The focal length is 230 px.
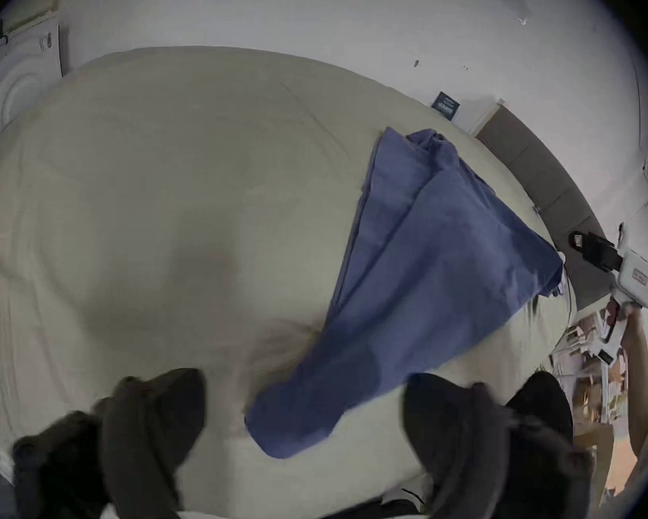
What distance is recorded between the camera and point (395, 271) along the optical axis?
0.677 ft

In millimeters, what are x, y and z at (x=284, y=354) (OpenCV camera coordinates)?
(-25, 61, 135)

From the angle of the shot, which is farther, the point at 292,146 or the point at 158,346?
the point at 292,146

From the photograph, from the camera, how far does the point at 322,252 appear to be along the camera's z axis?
184mm

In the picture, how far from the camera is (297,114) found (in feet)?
0.992

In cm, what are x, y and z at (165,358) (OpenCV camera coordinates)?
(-9.5, 5.9, 10.4)

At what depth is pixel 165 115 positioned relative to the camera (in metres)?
0.210

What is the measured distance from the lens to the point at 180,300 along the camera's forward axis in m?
0.125

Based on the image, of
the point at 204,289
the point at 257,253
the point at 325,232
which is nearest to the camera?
the point at 204,289

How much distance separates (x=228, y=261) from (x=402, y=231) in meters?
0.178

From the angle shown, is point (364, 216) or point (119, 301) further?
point (364, 216)

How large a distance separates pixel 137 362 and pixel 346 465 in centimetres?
15.5

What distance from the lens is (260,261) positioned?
161 millimetres

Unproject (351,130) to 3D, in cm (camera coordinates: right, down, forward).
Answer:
(4.9, -21.2, 33.4)

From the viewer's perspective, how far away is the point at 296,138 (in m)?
0.262

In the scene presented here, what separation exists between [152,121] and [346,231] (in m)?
0.283

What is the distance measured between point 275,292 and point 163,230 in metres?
0.100

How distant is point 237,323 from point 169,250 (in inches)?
2.93

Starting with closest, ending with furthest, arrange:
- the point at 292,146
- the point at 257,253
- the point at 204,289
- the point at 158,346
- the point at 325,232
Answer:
1. the point at 158,346
2. the point at 204,289
3. the point at 257,253
4. the point at 325,232
5. the point at 292,146

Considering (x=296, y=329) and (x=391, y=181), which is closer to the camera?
(x=296, y=329)

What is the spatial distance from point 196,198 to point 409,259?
0.206m

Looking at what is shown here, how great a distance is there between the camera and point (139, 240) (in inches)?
5.13

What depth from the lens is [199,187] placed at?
0.171 metres
